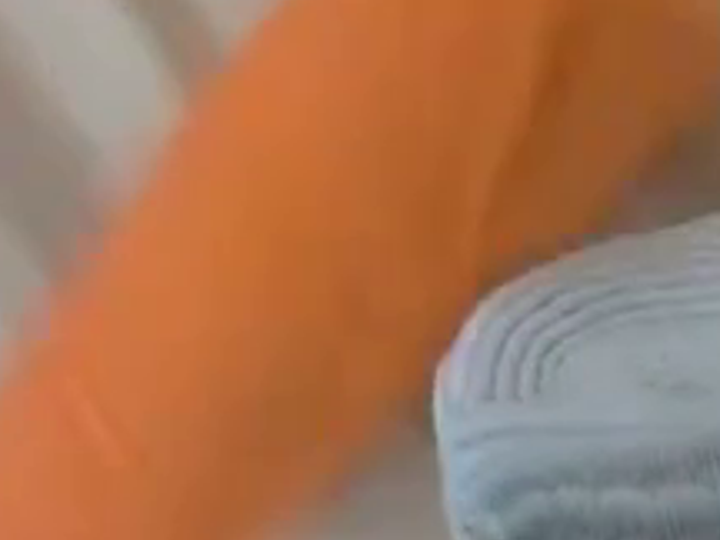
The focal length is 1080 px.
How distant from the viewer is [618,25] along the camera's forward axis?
0.103 metres

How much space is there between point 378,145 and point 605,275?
2.6 centimetres

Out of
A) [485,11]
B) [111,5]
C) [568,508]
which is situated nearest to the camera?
[568,508]

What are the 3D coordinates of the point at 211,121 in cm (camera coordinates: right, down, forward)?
(-1.4, -1.5, 11.6)

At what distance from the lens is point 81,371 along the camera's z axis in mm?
120

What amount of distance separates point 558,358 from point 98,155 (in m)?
0.086

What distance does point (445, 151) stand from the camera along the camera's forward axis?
0.345ft

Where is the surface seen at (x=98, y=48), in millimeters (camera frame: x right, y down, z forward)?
(-33, -28, 153)

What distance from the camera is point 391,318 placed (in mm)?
110

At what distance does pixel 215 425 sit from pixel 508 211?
37 mm

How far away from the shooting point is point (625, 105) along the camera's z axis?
0.106 m

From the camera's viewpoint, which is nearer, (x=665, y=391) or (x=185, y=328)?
(x=665, y=391)

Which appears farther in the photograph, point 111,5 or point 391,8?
point 111,5

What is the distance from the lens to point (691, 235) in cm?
9.6

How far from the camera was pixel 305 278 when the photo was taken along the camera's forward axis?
0.362 ft

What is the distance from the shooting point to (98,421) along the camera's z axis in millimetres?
120

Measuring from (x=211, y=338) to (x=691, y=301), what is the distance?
0.160ft

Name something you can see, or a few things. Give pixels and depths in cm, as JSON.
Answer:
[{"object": "beige roll", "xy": [688, 425], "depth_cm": 8.1}, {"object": "orange tube", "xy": [318, 255], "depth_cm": 10.9}]
